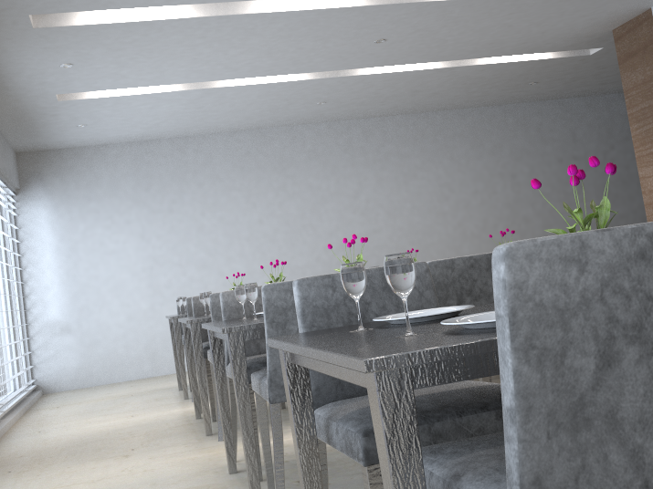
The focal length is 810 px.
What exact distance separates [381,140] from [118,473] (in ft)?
20.1

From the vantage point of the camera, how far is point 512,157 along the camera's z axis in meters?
9.59

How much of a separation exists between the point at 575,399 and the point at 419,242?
8.31 meters

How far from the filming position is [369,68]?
716 cm

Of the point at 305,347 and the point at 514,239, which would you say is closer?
the point at 305,347

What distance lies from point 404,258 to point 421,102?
7619mm

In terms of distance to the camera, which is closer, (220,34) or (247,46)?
(220,34)

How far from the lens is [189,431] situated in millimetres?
4623

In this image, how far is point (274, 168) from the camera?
29.2 ft

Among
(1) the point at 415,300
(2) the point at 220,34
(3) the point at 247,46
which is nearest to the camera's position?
(1) the point at 415,300

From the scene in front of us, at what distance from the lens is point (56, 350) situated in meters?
8.20

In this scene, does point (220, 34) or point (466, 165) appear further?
point (466, 165)

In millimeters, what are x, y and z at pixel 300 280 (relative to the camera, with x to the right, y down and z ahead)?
(-65, 90, 2034)

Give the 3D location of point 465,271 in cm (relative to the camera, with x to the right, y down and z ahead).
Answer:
(47, 9, 278)

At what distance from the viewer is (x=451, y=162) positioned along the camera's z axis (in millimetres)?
9397

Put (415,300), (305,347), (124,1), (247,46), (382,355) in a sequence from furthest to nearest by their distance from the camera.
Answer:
(247,46), (124,1), (415,300), (305,347), (382,355)

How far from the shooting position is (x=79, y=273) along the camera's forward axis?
8.31 metres

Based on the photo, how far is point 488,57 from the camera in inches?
283

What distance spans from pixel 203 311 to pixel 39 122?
2.95 m

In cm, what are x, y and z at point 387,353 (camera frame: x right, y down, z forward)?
(8, 15, 112)

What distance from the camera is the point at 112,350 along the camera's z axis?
8.33 meters

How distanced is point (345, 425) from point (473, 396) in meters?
0.28

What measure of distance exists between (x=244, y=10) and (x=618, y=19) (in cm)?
328
